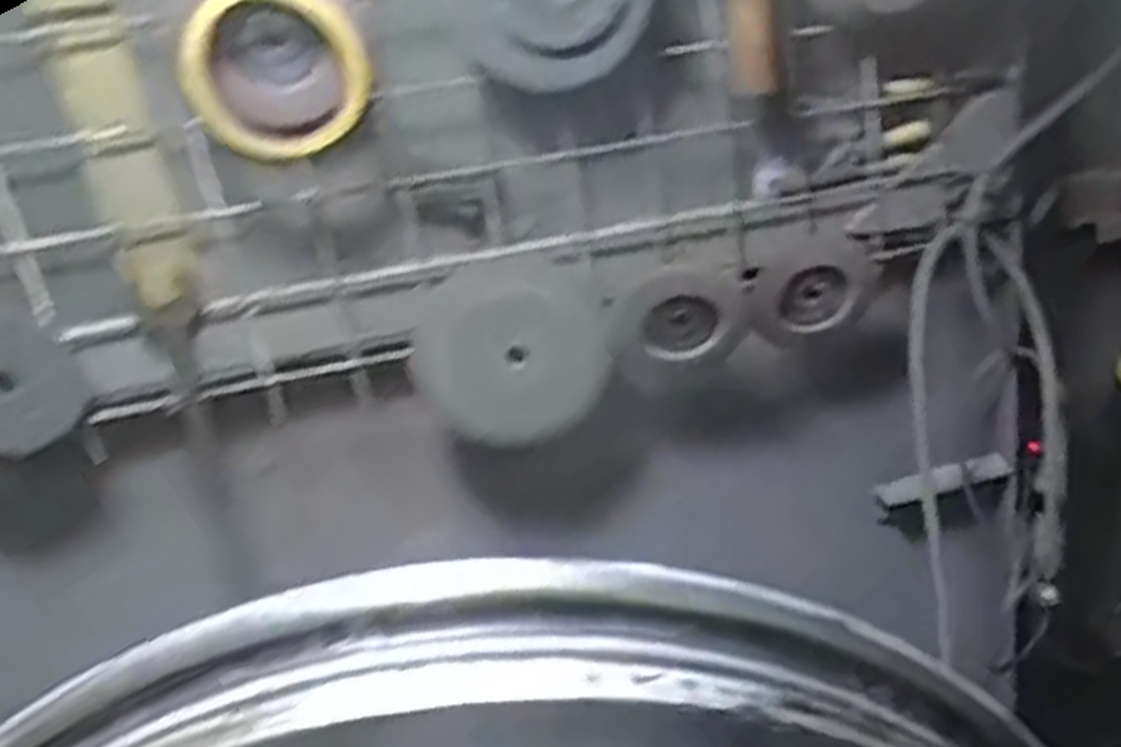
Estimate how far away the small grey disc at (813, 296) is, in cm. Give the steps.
Endpoints: (777, 302), (858, 301)
Actual span ≈ 5.8 cm
Span in the image = √((858 - 777)² + (302 - 301)²) = 81 px
Focal length ≈ 1160 px
Depth = focal length · actual span / span in the image = 1160 · 5.8 / 81 = 83.1 cm
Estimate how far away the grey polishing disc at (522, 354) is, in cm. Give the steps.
Endpoints: (410, 354), (611, 354)
Actual span ≈ 13.3 cm
Span in the image = 611 - 410 = 201 px
Depth = focal length · actual span / span in the image = 1160 · 13.3 / 201 = 76.8 cm
